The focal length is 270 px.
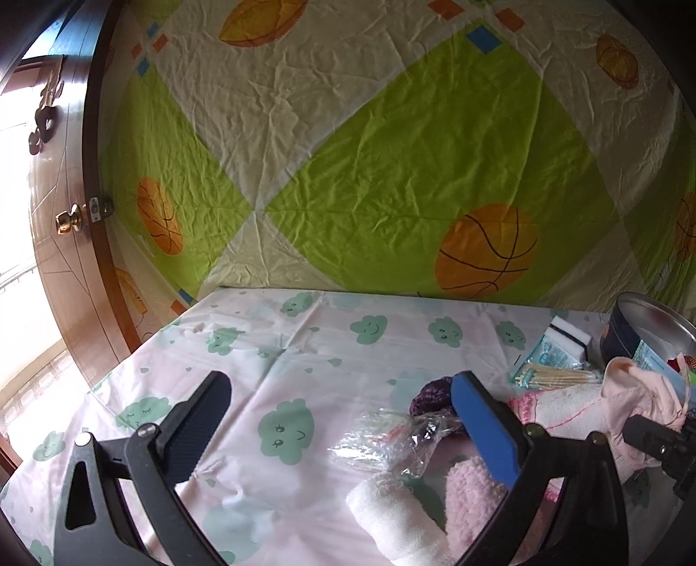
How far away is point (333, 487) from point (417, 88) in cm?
39.0

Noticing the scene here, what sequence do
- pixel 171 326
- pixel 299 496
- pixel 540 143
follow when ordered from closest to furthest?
pixel 299 496, pixel 540 143, pixel 171 326

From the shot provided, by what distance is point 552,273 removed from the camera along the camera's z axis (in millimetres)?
307

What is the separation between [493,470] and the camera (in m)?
0.064

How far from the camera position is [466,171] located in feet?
0.854

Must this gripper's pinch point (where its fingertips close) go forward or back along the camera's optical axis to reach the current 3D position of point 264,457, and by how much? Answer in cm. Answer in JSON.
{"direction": "forward", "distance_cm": 3.7}

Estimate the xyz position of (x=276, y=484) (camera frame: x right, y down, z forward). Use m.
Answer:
(-0.044, 0.129, 0.147)

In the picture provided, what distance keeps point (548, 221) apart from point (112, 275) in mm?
819

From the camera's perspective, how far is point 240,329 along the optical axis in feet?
1.100

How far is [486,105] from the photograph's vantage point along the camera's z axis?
0.702ft

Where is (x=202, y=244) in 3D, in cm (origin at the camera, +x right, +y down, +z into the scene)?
(-23.8, -9.3, 41.1)

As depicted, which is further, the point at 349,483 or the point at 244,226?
the point at 244,226

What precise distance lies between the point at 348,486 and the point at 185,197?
0.451 meters

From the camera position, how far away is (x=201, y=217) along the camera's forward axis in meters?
0.380

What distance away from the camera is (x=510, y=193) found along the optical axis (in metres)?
0.256

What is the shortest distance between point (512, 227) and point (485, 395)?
28.1cm

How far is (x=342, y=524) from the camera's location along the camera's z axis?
12.1 cm

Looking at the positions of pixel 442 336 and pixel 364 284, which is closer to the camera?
pixel 442 336

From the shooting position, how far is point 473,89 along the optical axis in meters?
0.209

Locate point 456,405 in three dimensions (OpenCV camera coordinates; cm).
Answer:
(5.2, 4.8, 10.4)

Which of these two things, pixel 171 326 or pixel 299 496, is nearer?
pixel 299 496

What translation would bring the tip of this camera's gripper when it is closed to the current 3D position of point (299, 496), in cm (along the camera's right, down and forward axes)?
(-2.7, 9.7, 0.8)

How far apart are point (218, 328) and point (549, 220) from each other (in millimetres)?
472

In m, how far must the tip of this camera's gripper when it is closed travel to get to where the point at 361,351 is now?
0.161

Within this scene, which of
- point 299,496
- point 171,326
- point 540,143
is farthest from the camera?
point 171,326

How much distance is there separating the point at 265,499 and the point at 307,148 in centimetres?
35.5

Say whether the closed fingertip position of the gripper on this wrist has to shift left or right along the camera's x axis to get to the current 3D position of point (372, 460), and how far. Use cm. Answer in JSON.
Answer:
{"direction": "right", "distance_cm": 2.2}
